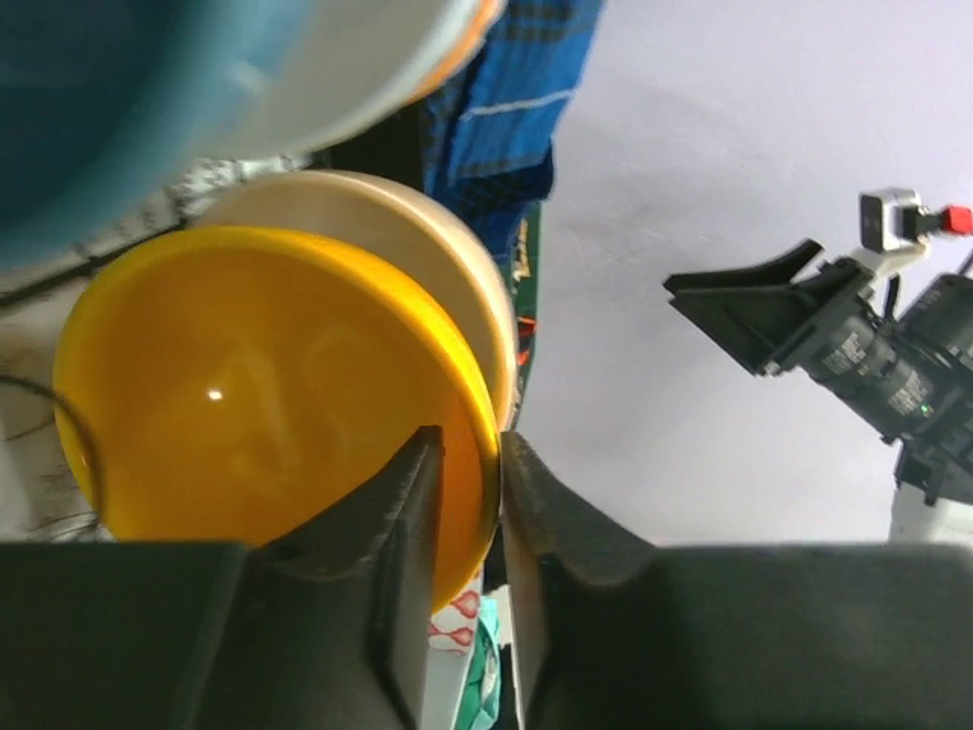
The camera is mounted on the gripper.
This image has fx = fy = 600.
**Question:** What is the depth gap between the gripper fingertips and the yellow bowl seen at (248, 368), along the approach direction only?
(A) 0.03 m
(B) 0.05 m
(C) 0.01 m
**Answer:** A

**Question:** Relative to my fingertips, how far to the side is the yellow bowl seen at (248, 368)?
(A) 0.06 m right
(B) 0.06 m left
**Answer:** B

